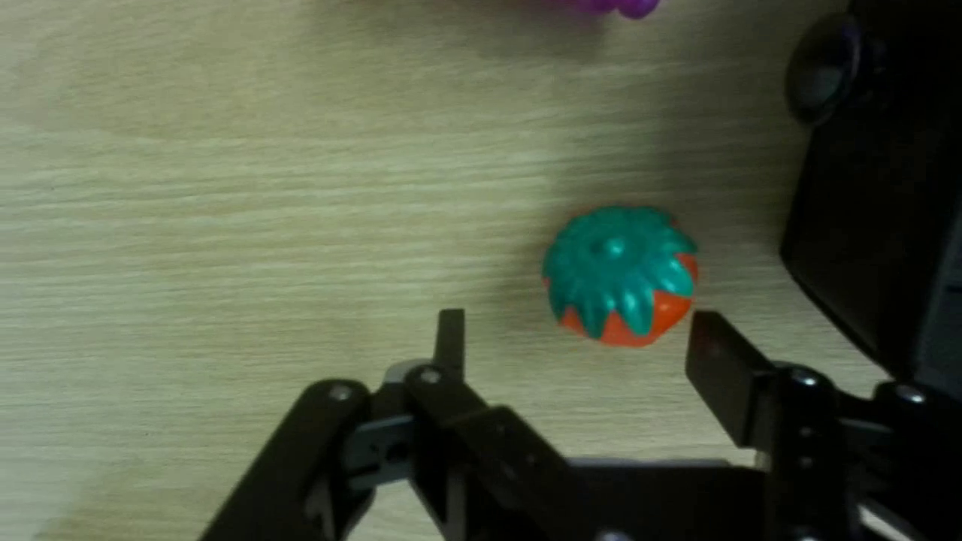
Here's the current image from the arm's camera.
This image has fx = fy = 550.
Input: Work out which of the black box and the strawberry plush is closer to the camera.
A. the strawberry plush B. the black box
Output: B
Input: how wide the strawberry plush is?
A. 0.8 centimetres B. 1.5 centimetres C. 2.6 centimetres D. 4.7 centimetres
Output: D
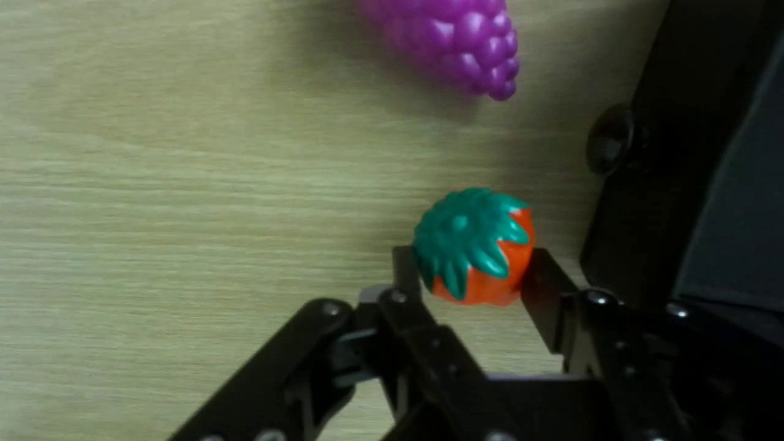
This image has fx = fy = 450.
Input: how wide the strawberry is?
A. 6.6 centimetres B. 4.2 centimetres C. 2.7 centimetres D. 10.4 centimetres
Output: B
